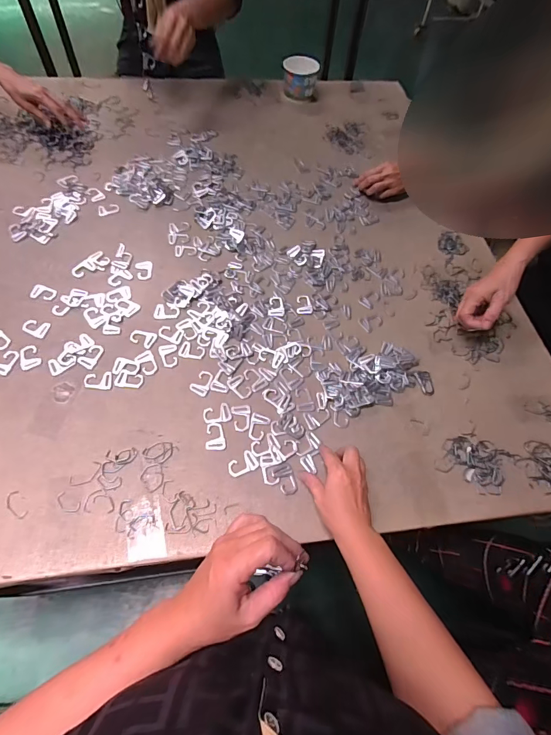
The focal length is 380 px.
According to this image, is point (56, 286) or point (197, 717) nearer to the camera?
point (197, 717)

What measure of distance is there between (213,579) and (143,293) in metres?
0.54

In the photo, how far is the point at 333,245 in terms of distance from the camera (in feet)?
2.63

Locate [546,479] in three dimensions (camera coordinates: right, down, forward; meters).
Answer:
(0.410, 0.169, 0.578)

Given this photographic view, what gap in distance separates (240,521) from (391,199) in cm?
79.6

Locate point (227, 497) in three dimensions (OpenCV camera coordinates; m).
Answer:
(-0.067, 0.182, 0.533)

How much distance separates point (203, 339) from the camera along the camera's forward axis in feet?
2.17

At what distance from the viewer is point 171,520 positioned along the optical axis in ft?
1.69

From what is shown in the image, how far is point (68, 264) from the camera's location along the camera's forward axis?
731 mm

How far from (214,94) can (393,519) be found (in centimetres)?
119.5

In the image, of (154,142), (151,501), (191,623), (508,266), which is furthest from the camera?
(154,142)

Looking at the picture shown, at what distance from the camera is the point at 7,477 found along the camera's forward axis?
0.53 m

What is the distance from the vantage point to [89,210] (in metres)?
0.82

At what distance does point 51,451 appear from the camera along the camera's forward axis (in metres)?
0.55

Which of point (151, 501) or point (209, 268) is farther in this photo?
point (209, 268)

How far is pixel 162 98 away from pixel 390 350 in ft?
3.20

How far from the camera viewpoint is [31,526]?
0.50 m

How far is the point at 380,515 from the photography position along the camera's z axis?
0.55m

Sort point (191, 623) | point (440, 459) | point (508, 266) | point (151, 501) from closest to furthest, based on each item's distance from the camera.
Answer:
point (191, 623)
point (151, 501)
point (440, 459)
point (508, 266)

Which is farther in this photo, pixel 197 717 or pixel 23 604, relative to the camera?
pixel 23 604

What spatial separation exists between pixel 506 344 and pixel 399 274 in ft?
0.78

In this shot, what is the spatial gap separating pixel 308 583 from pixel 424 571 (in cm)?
71.4

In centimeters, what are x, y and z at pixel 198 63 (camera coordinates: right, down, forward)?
(-24.2, -95.3, 119.8)
